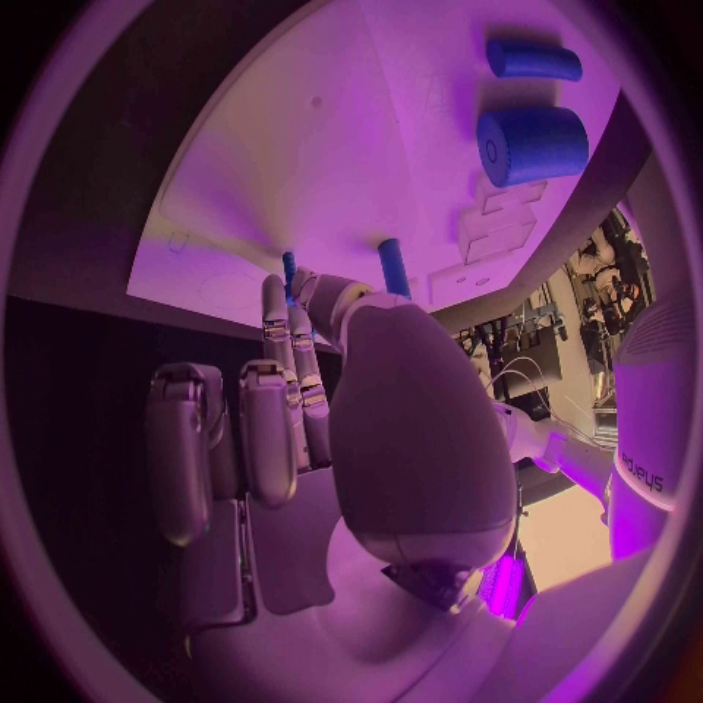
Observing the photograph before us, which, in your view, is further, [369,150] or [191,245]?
[191,245]

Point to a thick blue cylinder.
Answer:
(530, 144)

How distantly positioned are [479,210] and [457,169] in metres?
0.037

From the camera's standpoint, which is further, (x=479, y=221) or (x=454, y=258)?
(x=454, y=258)

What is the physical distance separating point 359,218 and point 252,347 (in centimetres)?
28.7

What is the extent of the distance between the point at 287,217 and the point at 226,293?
11.0 cm

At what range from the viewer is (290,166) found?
0.077 m

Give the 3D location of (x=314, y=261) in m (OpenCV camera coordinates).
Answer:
(-0.026, -0.057, 0.150)

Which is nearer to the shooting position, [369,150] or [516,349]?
[369,150]

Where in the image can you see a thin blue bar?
(532, 60)

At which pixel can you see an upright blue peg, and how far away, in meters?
(393, 264), 0.129 meters

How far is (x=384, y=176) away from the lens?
94 mm

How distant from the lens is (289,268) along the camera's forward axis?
123mm

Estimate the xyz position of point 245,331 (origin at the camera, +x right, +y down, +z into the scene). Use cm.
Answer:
(-16.4, -2.5, 29.6)

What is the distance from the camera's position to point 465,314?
0.438 meters

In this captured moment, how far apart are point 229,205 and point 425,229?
0.141 meters

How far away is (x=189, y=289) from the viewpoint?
0.148 meters

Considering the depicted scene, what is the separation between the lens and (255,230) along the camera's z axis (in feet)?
0.344

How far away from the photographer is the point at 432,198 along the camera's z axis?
0.372 ft

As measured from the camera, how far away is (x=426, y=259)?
187 mm
